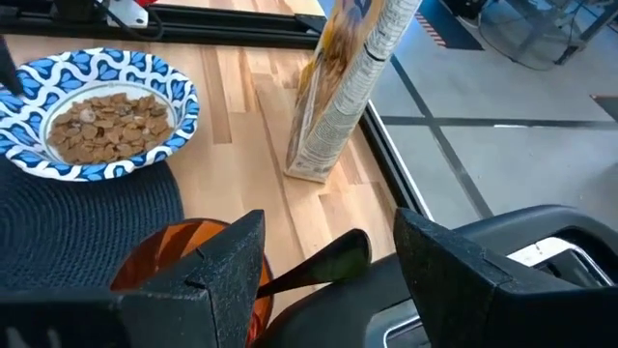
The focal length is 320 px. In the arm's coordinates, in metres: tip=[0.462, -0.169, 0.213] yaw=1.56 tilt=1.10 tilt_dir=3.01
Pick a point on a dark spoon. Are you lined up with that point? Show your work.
Dark spoon: at (314, 266)
Going straight down, the gripper lands: below the image
Error right in the image: about 0.007 m
Error up in the image: about 0.011 m
Image right, in the arm's axes = (cos(yaw), sin(yaw)) = (cos(1.56), sin(1.56)) = (0.011, 1.000)
Image up, in the arm's axes = (-sin(yaw), cos(yaw)) = (-1.000, 0.011)
Move = error right * image right + error up * image up = 0.007 * (0.011, 1.000) + 0.011 * (-1.000, 0.011) = (-0.011, 0.007) m
Target = tip + move = (0.462, -0.169) + (-0.011, 0.007) = (0.451, -0.162) m
Length of the move = sqrt((-0.011)^2 + 0.007^2) = 0.013 m
Lined up (within 0.02 m)? 0.013 < 0.02, so yes
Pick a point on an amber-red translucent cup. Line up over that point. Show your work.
Amber-red translucent cup: at (156, 253)
Going straight down, the gripper lands: below the image
Error right in the image: about -0.079 m
Error up in the image: about 0.030 m
Image right, in the arm's axes = (cos(yaw), sin(yaw)) = (cos(1.56), sin(1.56)) = (0.011, 1.000)
Image up, in the arm's axes = (-sin(yaw), cos(yaw)) = (-1.000, 0.011)
Move = error right * image right + error up * image up = -0.079 * (0.011, 1.000) + 0.030 * (-1.000, 0.011) = (-0.031, -0.079) m
Target = tip + move = (0.462, -0.169) + (-0.031, -0.079) = (0.431, -0.248) m
Length of the move = sqrt((-0.031)^2 + (-0.079)^2) = 0.085 m
Lined up before the move (within 0.02 m)? 0.085 >= 0.02, so no
